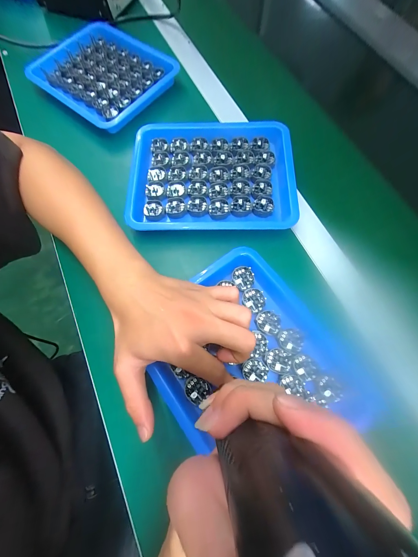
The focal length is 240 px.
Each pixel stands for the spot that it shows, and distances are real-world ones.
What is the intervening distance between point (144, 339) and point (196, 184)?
0.225m

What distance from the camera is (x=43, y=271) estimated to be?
119.3 centimetres

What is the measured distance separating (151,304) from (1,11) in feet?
2.840

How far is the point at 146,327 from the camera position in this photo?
0.197 metres

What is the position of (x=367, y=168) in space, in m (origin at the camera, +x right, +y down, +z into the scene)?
(0.990, -0.685, 1.472)

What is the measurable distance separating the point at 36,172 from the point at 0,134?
5.2 cm

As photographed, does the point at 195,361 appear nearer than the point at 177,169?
Yes

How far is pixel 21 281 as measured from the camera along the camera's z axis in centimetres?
113.9

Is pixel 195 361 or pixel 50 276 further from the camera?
pixel 50 276

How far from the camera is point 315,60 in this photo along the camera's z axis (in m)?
1.232

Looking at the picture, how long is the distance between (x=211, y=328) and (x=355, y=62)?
62.26 inches

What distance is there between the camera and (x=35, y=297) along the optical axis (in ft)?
3.501

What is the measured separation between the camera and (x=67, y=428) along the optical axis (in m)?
0.328

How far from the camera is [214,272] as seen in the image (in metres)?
0.276

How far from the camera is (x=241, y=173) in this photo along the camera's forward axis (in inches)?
13.07

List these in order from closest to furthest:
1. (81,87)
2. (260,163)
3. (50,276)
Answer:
(260,163)
(81,87)
(50,276)

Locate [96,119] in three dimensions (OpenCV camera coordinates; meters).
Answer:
(-0.171, -0.242, 0.359)

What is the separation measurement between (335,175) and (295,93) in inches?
22.74

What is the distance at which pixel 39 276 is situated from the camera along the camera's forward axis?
1.185 metres

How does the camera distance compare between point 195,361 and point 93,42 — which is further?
point 93,42

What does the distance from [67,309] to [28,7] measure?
3.174 feet

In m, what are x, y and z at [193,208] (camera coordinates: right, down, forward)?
(-0.021, -0.094, 0.317)

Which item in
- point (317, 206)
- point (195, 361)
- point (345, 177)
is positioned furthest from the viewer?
point (317, 206)
